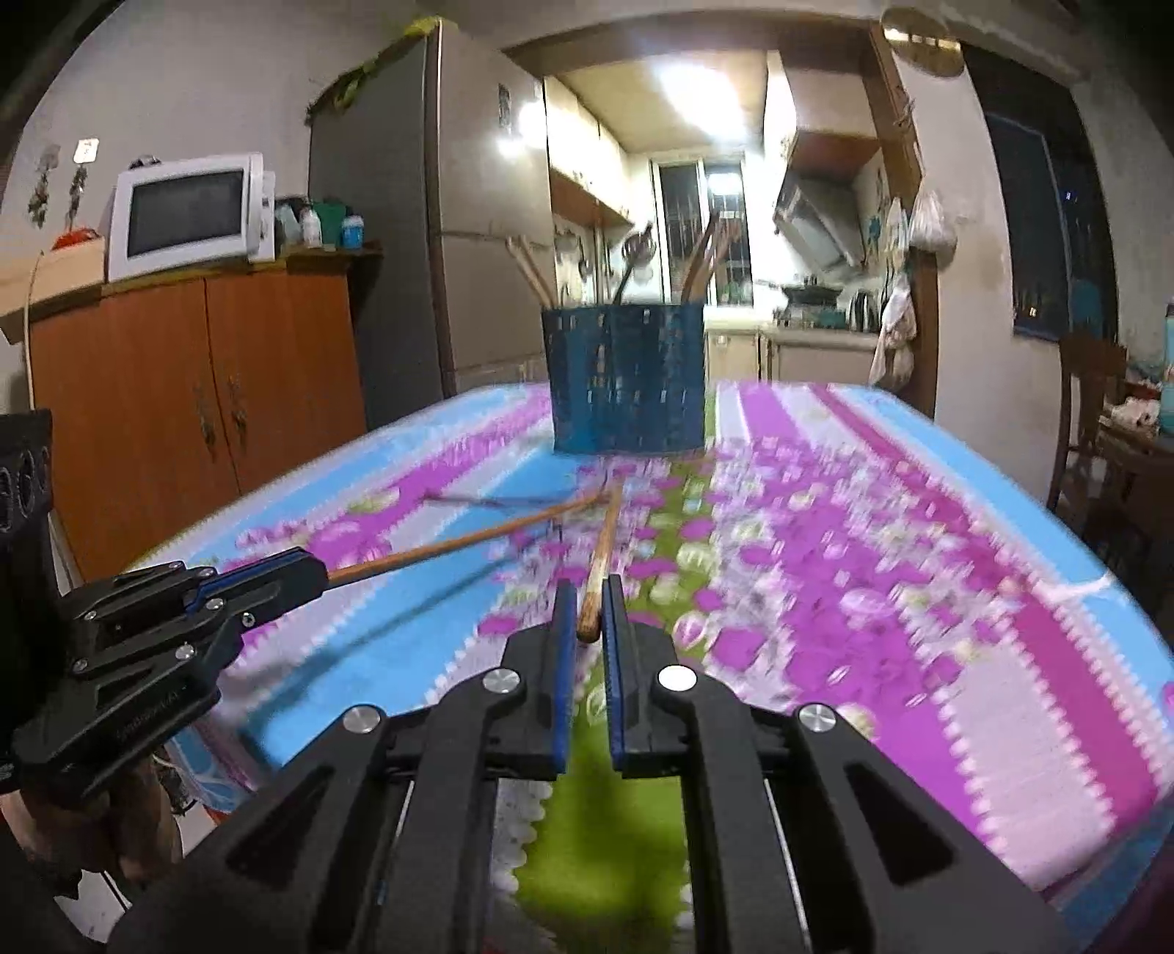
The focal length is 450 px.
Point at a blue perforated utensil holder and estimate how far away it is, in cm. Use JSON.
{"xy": [625, 369], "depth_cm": 37.3}
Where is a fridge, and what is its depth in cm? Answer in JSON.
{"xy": [438, 150], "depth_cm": 80.9}
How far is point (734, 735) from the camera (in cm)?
6.2
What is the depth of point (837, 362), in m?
1.507
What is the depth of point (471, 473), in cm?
40.0
